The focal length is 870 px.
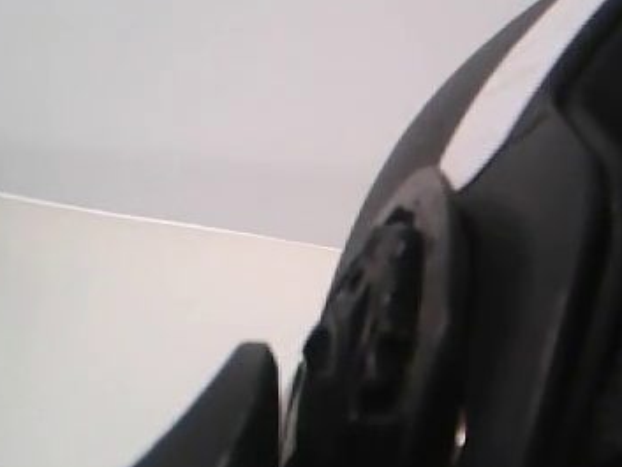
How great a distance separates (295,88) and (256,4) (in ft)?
0.308

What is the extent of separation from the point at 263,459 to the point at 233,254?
0.945 metres

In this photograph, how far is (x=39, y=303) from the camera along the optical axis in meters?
1.153

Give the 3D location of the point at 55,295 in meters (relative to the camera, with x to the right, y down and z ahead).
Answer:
(-0.320, 0.076, 1.150)

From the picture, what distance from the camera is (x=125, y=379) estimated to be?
1.022m

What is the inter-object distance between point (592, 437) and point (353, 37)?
633 mm

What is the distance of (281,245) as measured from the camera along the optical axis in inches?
39.92

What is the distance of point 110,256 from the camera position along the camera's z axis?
1139 mm

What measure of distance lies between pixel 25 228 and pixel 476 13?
836 mm

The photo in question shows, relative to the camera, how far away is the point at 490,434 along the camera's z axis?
74mm

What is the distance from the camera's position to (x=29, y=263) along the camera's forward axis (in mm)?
1207

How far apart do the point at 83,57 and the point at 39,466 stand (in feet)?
1.503

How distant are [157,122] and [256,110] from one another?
5.54 inches

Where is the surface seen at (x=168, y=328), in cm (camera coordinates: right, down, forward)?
(-16.2, 10.8, 103.0)

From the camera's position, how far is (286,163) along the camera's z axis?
869 millimetres

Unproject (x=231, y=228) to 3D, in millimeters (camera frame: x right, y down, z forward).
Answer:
(-93, -7, 1043)

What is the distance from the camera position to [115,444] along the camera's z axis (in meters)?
0.983

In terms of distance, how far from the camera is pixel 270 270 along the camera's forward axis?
1003 mm
